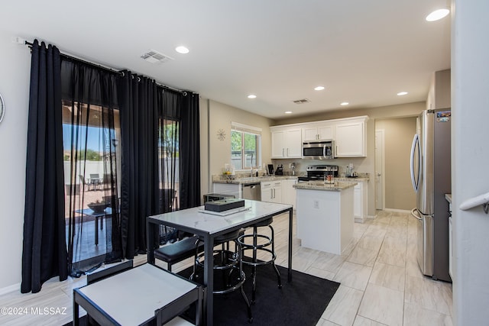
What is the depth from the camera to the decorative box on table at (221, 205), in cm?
220.7
